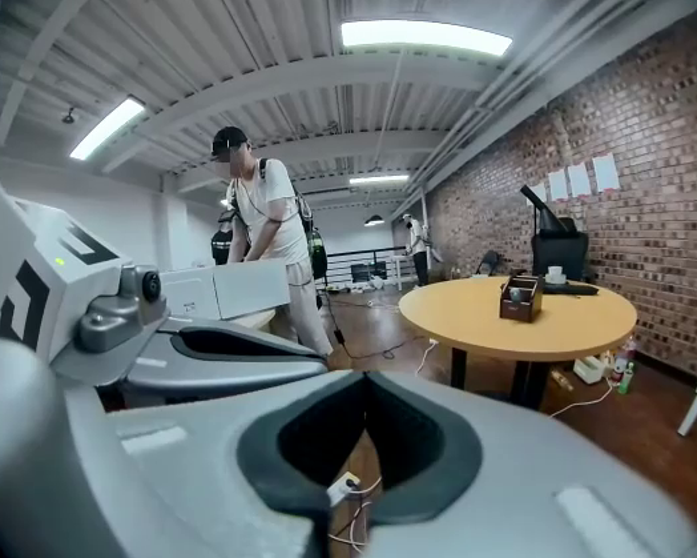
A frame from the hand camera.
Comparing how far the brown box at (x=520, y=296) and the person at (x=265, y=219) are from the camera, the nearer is the brown box.
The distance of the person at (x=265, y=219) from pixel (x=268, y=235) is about 0.10 m.
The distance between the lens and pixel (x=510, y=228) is 2.11 m.
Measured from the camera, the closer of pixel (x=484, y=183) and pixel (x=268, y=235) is pixel (x=268, y=235).
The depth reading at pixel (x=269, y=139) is 2.76 m.
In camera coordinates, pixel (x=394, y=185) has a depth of 4.77 m.
